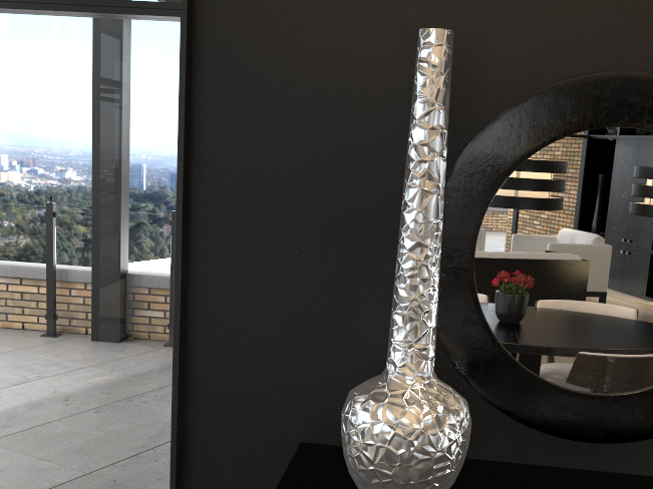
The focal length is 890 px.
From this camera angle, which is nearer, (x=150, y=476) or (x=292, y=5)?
(x=292, y=5)

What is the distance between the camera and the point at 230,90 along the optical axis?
8.72 feet

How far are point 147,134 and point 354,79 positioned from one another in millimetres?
639

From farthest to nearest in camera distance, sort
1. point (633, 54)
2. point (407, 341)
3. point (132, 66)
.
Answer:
point (132, 66)
point (633, 54)
point (407, 341)

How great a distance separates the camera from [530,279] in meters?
2.58

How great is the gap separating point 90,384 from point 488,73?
1546 mm

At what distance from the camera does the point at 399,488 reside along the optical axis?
2.18 meters

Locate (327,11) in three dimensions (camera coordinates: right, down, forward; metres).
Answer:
(0.00, -0.66, 2.60)

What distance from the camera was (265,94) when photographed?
2.65 meters

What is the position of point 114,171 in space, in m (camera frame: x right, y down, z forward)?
(-0.64, -0.22, 2.72)

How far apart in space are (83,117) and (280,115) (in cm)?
60

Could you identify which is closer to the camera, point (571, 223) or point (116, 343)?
point (571, 223)

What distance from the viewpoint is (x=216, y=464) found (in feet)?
9.13

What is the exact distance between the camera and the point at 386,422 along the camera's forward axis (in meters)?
2.16

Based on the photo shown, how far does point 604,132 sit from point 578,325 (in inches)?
21.8

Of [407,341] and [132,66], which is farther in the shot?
[132,66]

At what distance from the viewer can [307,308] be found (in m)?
2.69

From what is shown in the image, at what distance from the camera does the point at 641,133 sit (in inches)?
98.2

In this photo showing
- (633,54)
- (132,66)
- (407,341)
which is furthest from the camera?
(132,66)

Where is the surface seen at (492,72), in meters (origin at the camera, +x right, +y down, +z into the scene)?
(0.47, -0.48, 2.55)

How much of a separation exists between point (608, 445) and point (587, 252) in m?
0.59

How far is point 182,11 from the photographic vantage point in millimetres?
2594

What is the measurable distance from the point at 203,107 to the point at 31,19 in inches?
22.5
